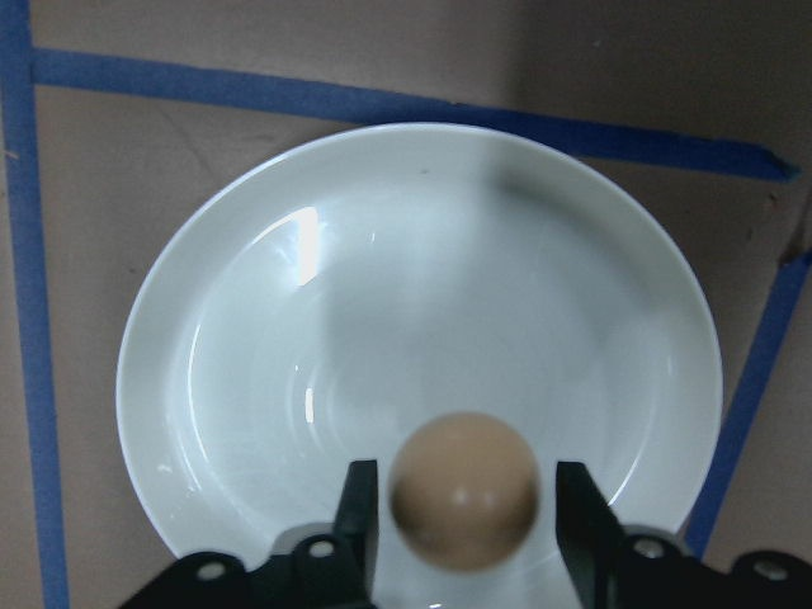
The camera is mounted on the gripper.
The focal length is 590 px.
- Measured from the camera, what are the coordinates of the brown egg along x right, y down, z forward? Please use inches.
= 0.5, 1.6, 5.3
